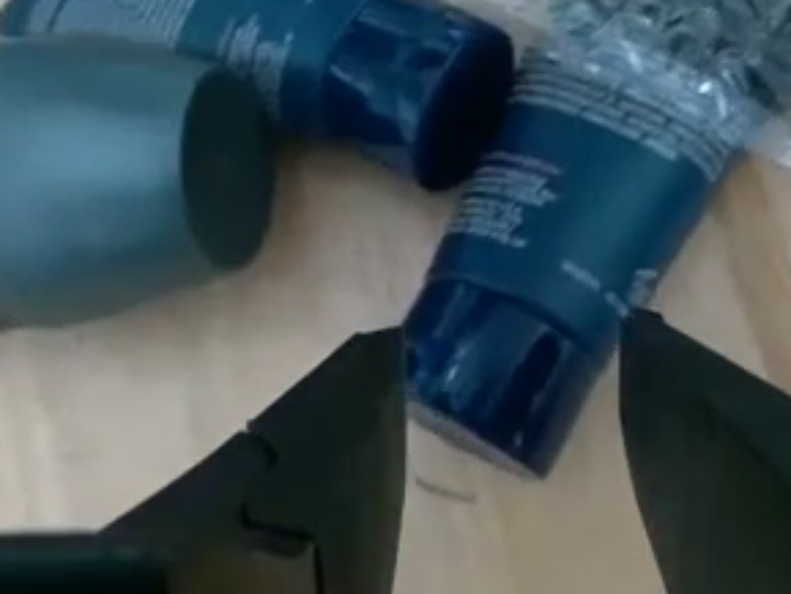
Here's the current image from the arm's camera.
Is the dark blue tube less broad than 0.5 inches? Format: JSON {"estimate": false}
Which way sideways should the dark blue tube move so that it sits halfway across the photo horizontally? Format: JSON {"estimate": "left"}
